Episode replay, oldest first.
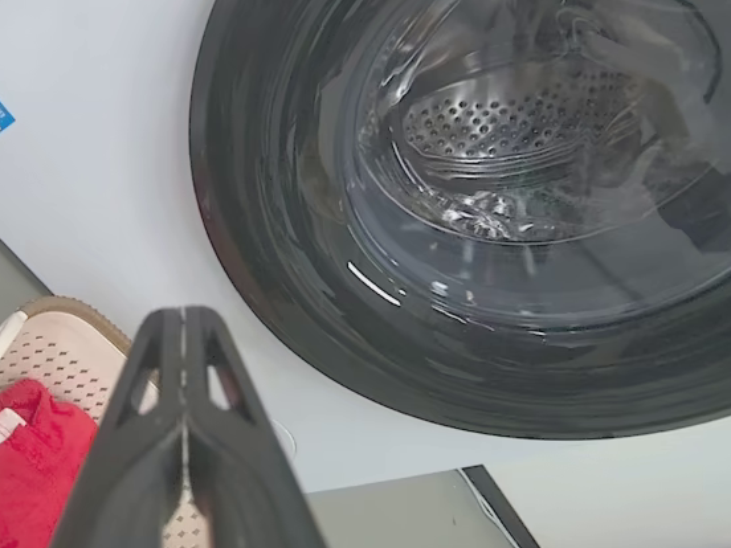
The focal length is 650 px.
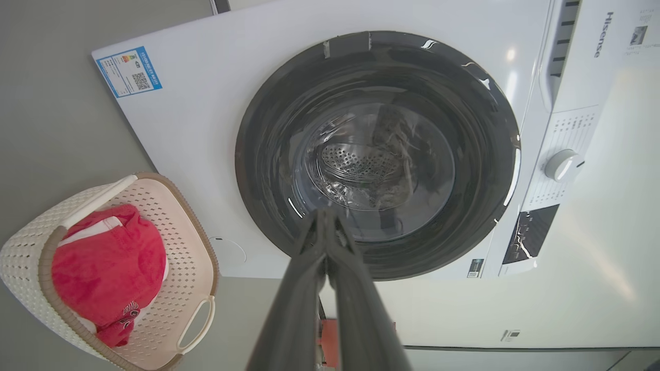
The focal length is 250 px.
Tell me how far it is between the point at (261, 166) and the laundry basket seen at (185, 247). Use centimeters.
23.6 centimetres.
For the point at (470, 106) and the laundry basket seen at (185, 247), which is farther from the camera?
The laundry basket seen at (185, 247).
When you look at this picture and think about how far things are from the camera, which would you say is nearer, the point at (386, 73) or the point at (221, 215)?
The point at (386, 73).
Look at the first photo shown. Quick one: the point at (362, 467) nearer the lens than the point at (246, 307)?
No.
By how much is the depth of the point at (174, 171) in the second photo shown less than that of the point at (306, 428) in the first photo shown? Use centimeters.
11.9 centimetres.
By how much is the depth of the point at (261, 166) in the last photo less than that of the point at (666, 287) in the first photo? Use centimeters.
8.3 centimetres.
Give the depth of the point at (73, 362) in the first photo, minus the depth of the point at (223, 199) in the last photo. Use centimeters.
-8.8 centimetres.
